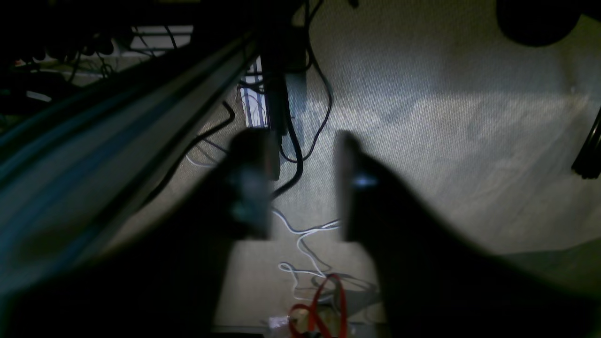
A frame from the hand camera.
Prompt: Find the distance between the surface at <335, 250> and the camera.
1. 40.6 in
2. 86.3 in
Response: 1. 40.6 in

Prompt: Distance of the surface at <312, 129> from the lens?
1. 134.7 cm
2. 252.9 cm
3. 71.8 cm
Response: 3. 71.8 cm

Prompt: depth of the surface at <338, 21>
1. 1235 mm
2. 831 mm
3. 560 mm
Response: 3. 560 mm

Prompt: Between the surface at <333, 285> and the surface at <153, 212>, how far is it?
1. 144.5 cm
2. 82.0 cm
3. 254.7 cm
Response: 2. 82.0 cm

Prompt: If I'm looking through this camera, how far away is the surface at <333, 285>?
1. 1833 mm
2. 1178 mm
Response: 2. 1178 mm

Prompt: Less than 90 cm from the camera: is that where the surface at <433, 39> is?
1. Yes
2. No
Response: 1. Yes

